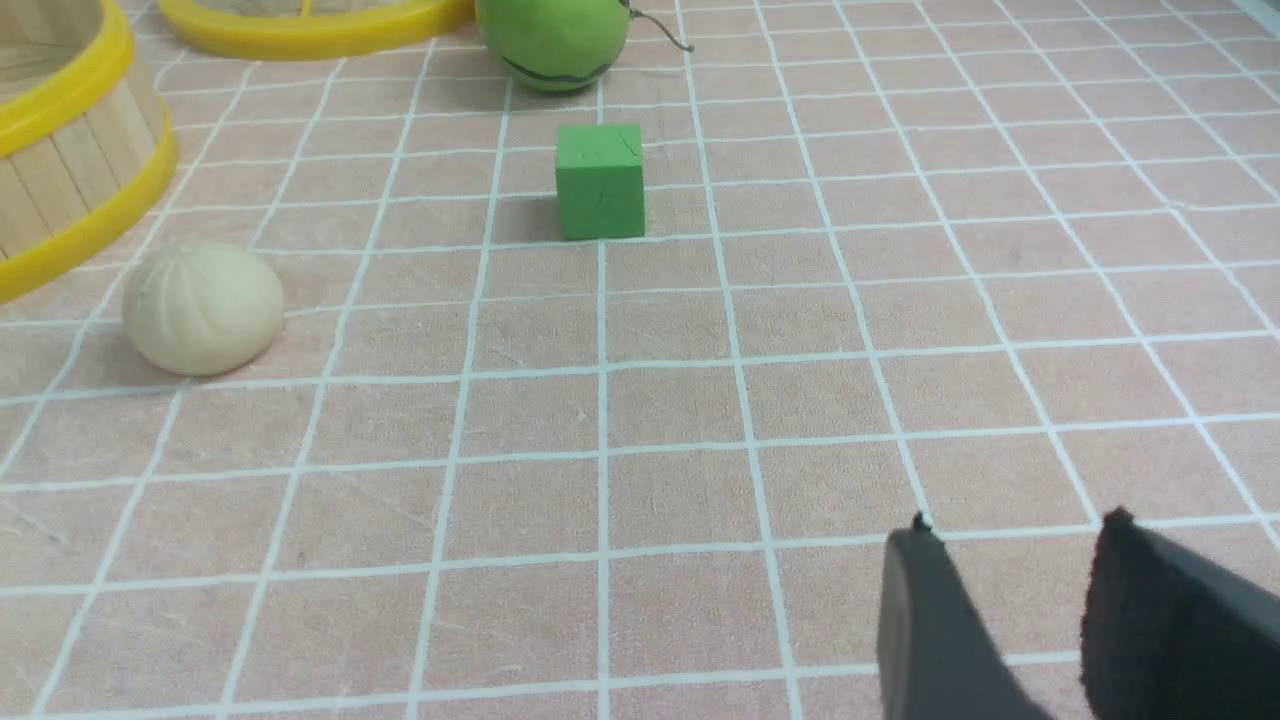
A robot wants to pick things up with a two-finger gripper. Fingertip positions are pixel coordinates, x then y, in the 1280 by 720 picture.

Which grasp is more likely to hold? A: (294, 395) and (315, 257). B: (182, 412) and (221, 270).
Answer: B

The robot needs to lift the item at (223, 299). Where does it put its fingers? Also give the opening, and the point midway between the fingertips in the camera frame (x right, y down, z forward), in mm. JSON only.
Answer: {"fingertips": [[140, 394], [289, 276]], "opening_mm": 71, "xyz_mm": [-159, -16, 330]}

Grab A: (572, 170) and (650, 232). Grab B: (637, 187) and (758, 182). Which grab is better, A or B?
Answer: A

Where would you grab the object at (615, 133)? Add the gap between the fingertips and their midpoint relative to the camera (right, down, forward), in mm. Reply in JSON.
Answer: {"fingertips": [[539, 204], [670, 197]], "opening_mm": 55, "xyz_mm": [-23, -74, 384]}

